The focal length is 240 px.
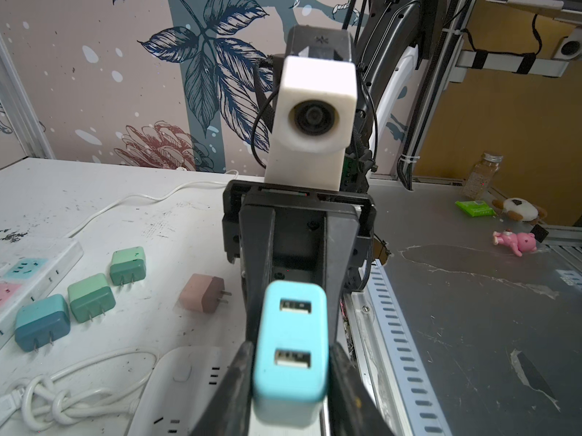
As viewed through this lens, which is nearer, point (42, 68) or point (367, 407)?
point (367, 407)

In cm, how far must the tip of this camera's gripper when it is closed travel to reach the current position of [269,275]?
3.8

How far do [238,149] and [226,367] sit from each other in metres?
0.537

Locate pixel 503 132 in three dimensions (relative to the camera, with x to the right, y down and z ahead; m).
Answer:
(0.593, -0.224, 0.680)

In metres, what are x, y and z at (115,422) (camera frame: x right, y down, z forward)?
(-0.167, 0.181, 0.235)

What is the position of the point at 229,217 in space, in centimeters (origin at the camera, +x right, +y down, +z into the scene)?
(-4.1, -0.1, 16.5)

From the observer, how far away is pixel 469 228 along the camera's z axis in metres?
0.545

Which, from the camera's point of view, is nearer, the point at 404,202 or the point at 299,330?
the point at 299,330

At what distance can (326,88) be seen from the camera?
0.094m

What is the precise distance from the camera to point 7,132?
60.5 cm

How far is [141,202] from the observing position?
1.687 feet

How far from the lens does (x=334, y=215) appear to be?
0.143 meters

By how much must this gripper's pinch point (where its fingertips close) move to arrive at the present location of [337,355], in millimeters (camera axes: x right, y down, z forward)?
(17, -5, -11)

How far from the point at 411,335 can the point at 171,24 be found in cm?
69.7

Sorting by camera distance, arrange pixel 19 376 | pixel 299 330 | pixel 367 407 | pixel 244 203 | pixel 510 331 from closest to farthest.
pixel 367 407
pixel 299 330
pixel 244 203
pixel 19 376
pixel 510 331

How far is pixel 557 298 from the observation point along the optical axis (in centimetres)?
40.5

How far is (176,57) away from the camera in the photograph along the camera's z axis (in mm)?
545

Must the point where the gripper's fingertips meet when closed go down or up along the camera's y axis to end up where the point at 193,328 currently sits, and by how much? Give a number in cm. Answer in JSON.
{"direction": "down", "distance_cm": 8.2}

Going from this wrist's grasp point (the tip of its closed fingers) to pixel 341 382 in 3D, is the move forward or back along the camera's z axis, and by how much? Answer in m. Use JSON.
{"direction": "back", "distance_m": 0.021}

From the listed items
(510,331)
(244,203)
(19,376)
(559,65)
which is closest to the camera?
(244,203)

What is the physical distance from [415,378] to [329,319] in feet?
0.844

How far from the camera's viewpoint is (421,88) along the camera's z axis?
60.3 cm

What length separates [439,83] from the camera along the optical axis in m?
0.579

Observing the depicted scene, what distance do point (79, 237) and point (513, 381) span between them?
65.9 cm

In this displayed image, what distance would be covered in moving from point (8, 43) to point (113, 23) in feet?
0.869

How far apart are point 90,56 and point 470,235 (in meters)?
0.923

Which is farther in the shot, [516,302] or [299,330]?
[516,302]
